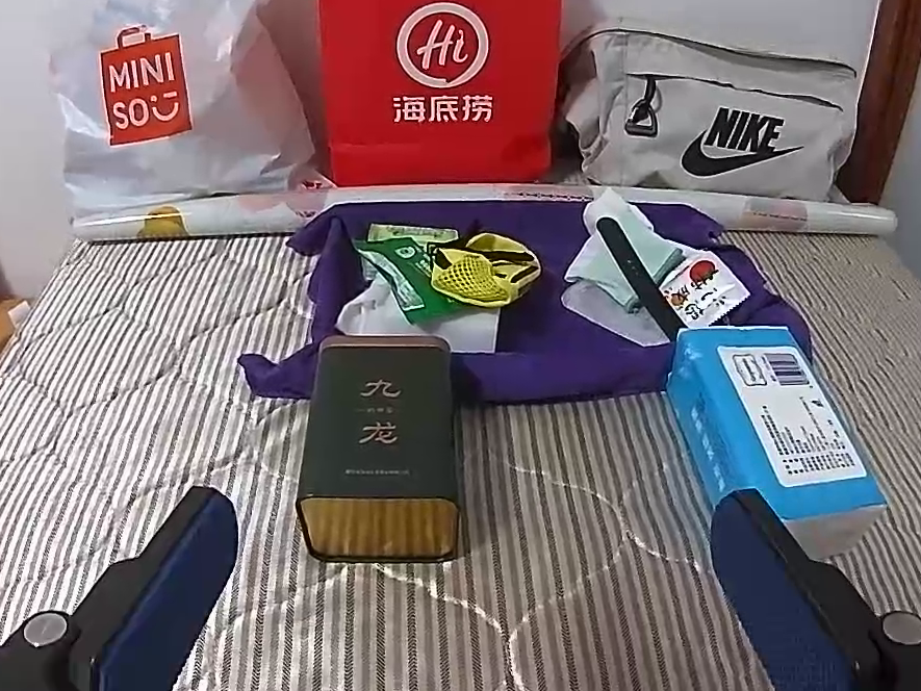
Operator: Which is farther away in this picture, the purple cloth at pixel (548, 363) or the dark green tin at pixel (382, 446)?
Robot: The purple cloth sits farther back.
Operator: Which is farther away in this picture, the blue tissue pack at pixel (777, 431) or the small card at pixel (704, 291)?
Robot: The small card sits farther back.
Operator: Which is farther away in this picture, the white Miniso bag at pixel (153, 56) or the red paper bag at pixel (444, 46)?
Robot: The red paper bag sits farther back.
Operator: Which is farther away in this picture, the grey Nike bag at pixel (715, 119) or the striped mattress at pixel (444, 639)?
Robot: The grey Nike bag sits farther back.
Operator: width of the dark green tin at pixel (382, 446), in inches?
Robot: That'd be about 3.1 inches.
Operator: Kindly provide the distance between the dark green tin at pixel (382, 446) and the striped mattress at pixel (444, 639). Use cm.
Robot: Roughly 10.5 centimetres in a straight line.
